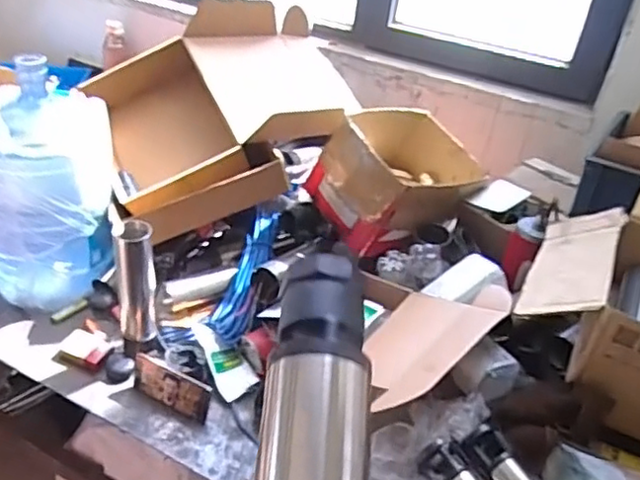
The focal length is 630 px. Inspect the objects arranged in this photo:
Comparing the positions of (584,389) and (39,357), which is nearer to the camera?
(584,389)

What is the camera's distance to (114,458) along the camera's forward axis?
148.4 cm

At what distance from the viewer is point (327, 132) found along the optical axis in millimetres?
1358

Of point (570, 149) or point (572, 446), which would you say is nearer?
point (572, 446)

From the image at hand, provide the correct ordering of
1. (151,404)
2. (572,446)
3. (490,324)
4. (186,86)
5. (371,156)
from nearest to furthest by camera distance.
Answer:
(572,446) → (490,324) → (151,404) → (371,156) → (186,86)

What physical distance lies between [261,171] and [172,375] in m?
0.457

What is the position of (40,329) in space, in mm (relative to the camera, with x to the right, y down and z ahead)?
(-587, 187, 1302)

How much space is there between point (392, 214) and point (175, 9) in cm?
132.1

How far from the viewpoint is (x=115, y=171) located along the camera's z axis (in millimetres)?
1372

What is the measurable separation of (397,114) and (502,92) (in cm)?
32.6

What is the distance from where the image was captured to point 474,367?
103.3 centimetres

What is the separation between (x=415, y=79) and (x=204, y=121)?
0.588 m

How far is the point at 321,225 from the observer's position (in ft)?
4.825

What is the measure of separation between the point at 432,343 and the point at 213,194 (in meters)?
0.555

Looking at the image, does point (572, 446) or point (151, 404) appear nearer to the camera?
point (572, 446)

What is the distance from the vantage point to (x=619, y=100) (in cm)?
156.6

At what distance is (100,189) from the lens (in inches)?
51.56

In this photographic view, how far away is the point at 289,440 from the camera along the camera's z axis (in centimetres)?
34.2

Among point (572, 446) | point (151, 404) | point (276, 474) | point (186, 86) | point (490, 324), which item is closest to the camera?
point (276, 474)

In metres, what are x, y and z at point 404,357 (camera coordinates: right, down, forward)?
(0.135, 0.188, 1.017)

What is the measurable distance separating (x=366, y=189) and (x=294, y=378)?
0.944 metres

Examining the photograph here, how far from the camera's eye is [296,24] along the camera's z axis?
1.680 m

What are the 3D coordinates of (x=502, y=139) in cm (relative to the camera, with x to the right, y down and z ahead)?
(49.2, -27.1, 172.1)
